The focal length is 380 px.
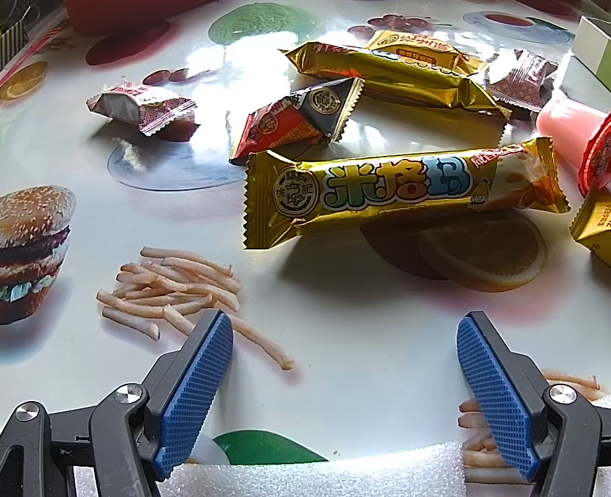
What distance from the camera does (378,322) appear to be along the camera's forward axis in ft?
0.412

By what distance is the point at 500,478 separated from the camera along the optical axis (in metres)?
0.090

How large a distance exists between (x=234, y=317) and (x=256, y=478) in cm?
5.6

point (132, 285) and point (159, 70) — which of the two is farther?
point (159, 70)

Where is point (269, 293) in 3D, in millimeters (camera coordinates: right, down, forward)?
(-13, 16, 135)

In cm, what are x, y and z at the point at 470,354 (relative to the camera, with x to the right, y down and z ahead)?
(4.9, 3.3, 10.4)

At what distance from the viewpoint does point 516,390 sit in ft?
0.242

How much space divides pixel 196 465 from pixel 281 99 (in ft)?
0.473

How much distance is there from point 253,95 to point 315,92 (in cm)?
6.0

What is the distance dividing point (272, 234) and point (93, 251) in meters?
0.084

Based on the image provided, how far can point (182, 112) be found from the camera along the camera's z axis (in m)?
0.184

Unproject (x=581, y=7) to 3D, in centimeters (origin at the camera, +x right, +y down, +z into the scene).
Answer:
(35.4, -30.9, 31.9)

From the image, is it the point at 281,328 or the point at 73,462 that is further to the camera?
the point at 281,328

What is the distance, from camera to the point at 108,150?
18.8cm

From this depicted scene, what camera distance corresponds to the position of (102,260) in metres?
0.148

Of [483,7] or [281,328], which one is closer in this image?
[281,328]

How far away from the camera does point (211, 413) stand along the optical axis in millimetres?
112

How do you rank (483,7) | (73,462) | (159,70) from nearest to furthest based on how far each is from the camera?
(73,462)
(159,70)
(483,7)

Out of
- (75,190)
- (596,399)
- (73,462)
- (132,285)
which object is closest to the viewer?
(73,462)

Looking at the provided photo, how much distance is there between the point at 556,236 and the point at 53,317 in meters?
0.217

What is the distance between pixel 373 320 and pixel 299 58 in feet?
0.498

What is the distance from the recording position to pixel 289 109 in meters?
0.157

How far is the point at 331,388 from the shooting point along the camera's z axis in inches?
4.51
